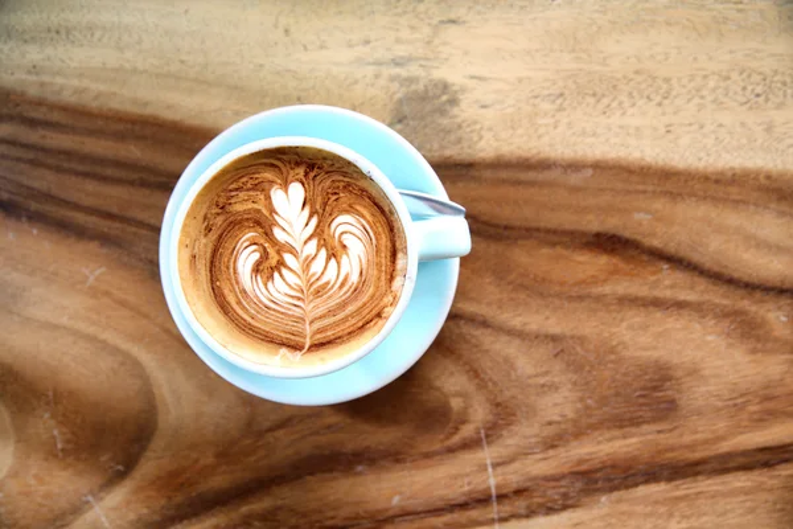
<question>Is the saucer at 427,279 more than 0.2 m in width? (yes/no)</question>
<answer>No.</answer>
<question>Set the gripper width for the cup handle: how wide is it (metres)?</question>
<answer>Roughly 0.019 m.</answer>
